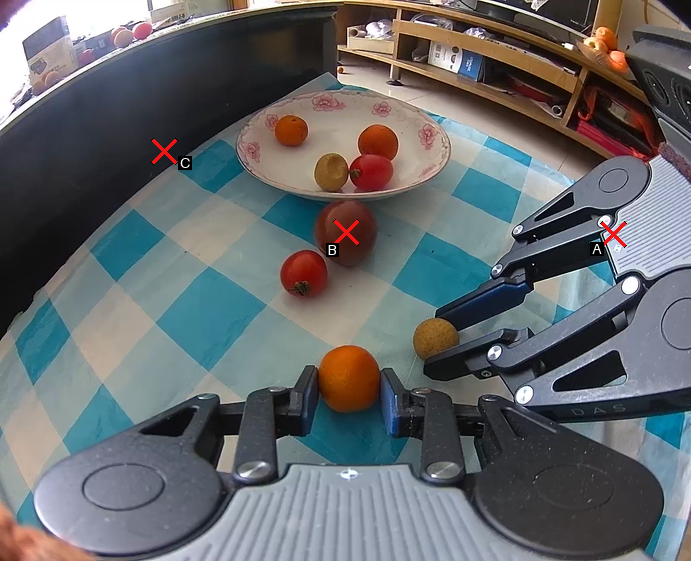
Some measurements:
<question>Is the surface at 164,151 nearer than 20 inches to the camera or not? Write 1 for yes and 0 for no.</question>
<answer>1</answer>
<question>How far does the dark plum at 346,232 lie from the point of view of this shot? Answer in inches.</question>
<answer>7.5 inches</answer>
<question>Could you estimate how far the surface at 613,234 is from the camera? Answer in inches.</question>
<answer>3.8 inches</answer>
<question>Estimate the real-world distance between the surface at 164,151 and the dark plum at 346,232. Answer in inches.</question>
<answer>8.6 inches</answer>
